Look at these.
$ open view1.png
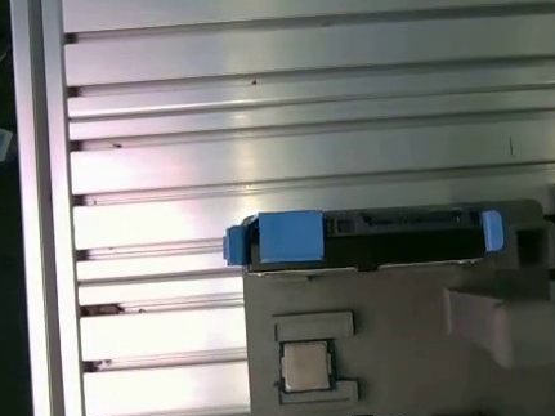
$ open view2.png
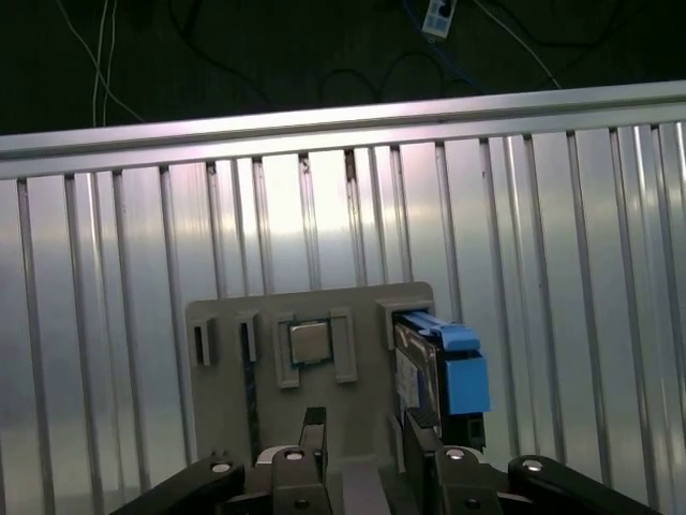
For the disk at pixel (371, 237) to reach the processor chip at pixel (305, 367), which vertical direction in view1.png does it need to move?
down

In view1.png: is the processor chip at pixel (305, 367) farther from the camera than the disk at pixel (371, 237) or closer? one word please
farther

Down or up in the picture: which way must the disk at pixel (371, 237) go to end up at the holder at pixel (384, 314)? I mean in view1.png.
down

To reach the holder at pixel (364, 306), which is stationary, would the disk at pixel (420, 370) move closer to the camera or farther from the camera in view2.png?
farther

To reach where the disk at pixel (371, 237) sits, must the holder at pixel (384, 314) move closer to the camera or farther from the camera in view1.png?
closer

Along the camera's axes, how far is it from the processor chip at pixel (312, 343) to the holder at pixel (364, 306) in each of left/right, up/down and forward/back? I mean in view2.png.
43 mm to the right, 30 mm up, 11 mm forward

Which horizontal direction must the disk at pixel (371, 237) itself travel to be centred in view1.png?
left

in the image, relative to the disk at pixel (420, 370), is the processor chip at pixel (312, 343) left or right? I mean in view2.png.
left

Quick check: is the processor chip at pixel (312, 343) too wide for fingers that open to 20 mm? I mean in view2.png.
yes

